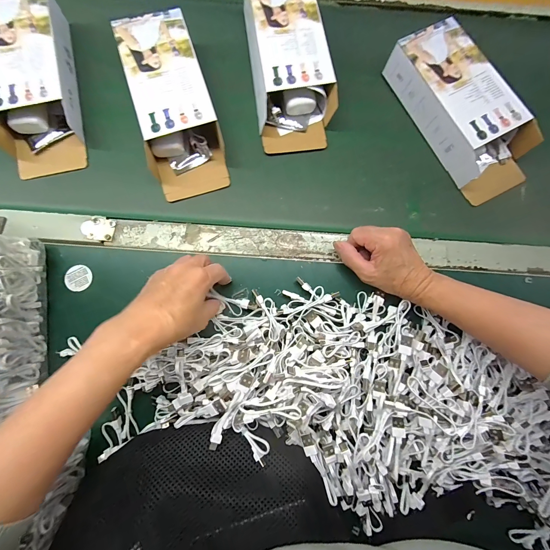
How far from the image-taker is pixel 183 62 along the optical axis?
1.223ft

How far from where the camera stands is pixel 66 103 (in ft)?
1.218

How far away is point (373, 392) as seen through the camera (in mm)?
323

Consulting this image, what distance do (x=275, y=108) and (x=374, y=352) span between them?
1.185ft

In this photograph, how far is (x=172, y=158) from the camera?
40.2cm

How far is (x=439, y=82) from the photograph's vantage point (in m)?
0.375

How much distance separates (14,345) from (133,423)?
15.7cm

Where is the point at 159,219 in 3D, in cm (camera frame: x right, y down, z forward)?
(-16.2, -7.8, 38.8)

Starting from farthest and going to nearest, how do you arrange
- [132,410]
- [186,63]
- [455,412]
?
[186,63] > [132,410] > [455,412]

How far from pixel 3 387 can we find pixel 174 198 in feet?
0.942

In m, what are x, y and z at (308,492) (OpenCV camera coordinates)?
(0.035, 0.229, 0.295)

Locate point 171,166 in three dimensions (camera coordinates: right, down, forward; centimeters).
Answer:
(-15.1, -15.8, 40.0)

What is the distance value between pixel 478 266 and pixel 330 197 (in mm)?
224

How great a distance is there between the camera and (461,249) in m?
0.384

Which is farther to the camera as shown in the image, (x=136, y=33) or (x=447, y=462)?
(x=136, y=33)

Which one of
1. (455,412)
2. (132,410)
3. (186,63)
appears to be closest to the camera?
(455,412)

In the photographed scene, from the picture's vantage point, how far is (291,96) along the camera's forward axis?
40.5 cm

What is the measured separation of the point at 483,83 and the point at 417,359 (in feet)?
1.255

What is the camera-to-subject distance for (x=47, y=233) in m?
0.371

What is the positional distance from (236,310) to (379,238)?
0.197 m

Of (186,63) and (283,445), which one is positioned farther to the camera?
(186,63)

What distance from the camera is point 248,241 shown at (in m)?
0.386

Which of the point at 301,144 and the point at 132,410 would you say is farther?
the point at 301,144
